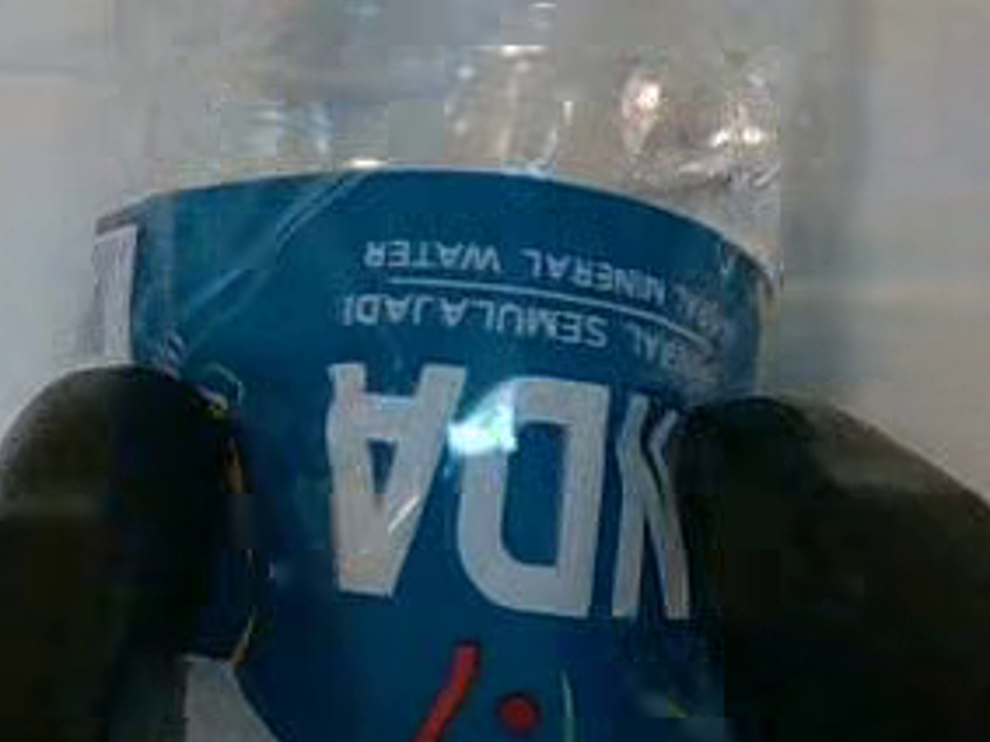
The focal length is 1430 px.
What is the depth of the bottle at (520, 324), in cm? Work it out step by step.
True size: about 5.0 cm
Edges: (98, 315), (755, 329)
Size in the image = sqrt((755 - 98)^2 + (329 - 315)^2) = 657 px
Depth = focal length * true size / size in the image = 1430 * 5.0 / 657 = 10.9 cm
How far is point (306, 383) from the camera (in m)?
0.096
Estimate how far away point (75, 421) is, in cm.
9.2
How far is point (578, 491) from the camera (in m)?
0.092
